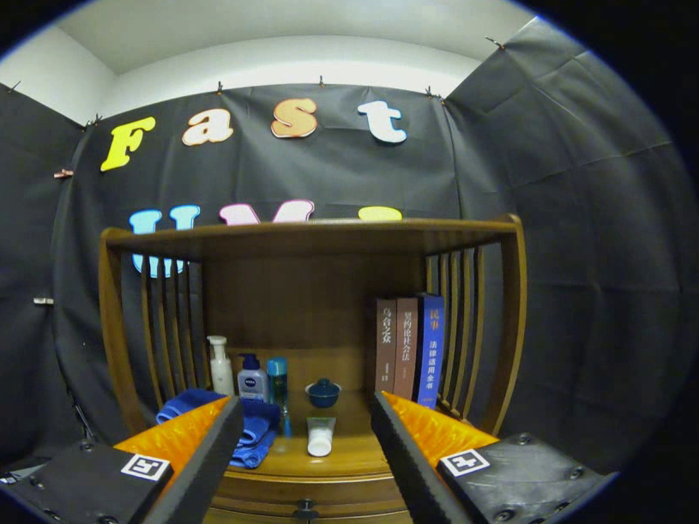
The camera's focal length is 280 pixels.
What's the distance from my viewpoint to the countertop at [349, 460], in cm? Around 32.2 centimeters
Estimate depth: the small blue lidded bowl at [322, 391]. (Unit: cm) Around 50.8 centimeters
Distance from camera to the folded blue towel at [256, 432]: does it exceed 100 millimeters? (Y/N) Y
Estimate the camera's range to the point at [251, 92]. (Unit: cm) Around 110.0 centimeters
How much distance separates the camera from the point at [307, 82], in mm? Around 1170 millimeters
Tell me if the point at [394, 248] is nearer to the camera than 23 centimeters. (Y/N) N
